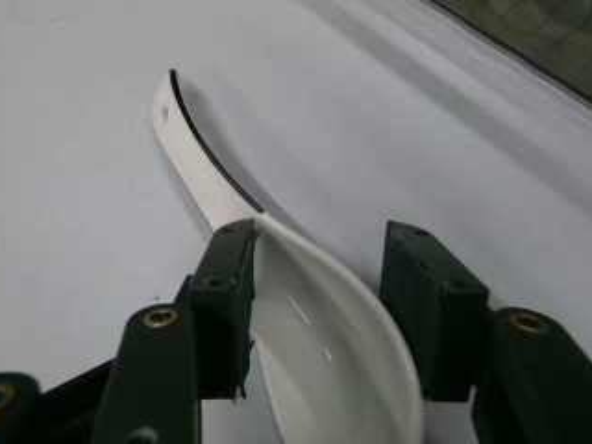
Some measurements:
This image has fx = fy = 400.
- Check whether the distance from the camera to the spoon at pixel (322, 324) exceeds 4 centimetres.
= yes
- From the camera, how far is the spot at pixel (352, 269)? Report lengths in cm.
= 11.3
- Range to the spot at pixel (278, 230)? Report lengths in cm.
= 9.4
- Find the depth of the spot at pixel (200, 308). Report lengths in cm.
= 6.6
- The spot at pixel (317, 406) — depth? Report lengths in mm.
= 85
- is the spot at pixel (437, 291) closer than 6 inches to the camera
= yes
